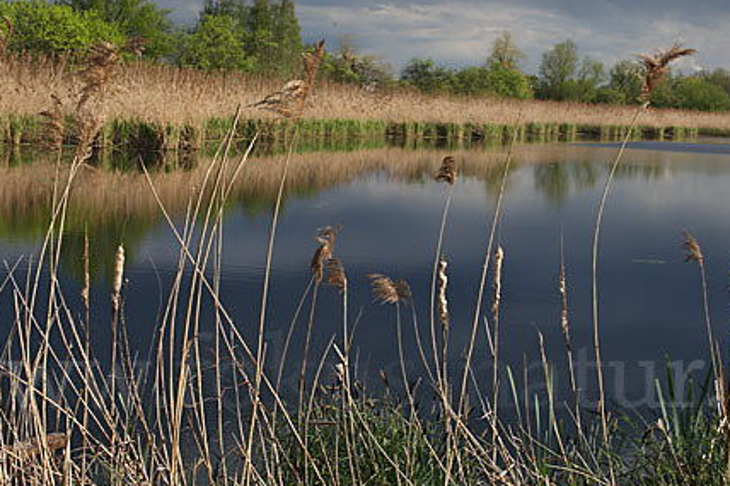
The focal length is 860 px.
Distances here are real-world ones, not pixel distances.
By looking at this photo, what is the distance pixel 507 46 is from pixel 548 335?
4905cm

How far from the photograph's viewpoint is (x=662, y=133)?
23.7 m

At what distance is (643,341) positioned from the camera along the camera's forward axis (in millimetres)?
3754

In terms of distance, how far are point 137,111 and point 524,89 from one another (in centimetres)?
3945

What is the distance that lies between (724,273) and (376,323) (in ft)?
8.11

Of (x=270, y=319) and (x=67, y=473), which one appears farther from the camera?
(x=270, y=319)

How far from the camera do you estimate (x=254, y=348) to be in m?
3.20

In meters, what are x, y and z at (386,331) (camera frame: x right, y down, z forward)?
(0.09, 0.39, 3.74)

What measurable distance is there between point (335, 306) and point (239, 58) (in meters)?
37.6

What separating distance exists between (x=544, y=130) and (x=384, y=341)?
62.9ft

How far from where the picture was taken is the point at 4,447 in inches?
66.9

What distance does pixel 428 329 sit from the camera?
3.69 meters

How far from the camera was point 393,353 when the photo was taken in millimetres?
3426

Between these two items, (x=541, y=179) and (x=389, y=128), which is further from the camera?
(x=389, y=128)

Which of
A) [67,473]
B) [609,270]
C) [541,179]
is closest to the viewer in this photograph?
[67,473]

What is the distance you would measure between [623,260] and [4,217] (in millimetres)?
4362

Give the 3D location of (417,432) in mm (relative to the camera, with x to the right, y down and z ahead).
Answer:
(129, 470, 2129)

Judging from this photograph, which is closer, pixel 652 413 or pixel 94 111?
pixel 94 111

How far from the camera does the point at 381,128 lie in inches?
712

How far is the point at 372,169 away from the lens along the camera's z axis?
11079 millimetres

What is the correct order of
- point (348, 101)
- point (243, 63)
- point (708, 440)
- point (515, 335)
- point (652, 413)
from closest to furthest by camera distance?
point (708, 440) → point (652, 413) → point (515, 335) → point (348, 101) → point (243, 63)

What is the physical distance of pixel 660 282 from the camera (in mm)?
4909

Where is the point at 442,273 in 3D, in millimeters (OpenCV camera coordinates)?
(164, 65, 1813)
